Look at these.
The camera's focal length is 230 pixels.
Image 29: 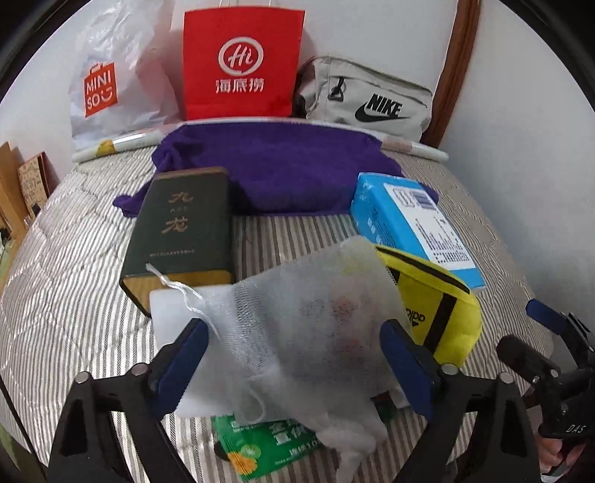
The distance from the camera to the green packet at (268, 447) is 9.7 cm.
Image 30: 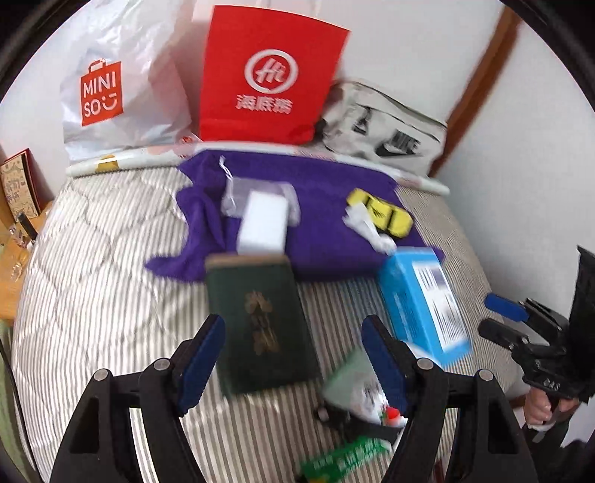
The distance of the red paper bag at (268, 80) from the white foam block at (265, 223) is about 26.0 cm.
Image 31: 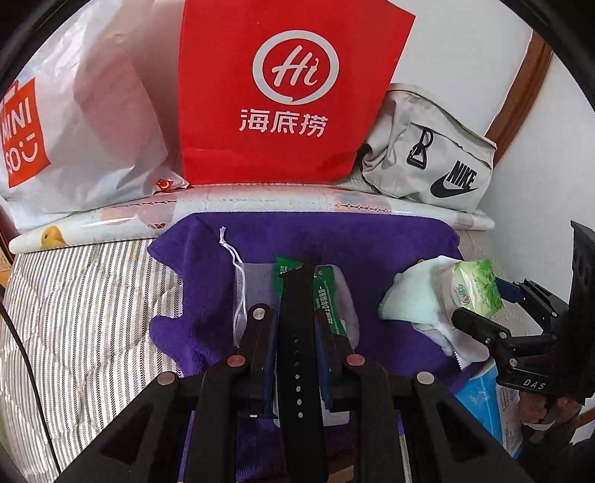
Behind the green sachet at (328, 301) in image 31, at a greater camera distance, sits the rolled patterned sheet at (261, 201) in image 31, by 5.1 cm.
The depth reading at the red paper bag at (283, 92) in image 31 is 19.7 cm.
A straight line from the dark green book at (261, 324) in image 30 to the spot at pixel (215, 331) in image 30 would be 7.5 cm long.
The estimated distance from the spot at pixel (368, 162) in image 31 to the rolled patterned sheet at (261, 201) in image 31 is 20.9 cm.
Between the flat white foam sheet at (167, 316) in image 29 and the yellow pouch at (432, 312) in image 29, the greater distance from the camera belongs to the yellow pouch.
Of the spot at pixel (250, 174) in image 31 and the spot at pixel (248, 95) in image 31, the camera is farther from the spot at pixel (250, 174) in image 31.
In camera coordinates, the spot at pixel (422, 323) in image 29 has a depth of 12.7 cm.
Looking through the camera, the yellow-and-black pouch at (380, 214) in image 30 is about 36.1 cm away.
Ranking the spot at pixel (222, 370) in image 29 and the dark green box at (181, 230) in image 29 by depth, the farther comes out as the dark green box at (181, 230) in image 29.
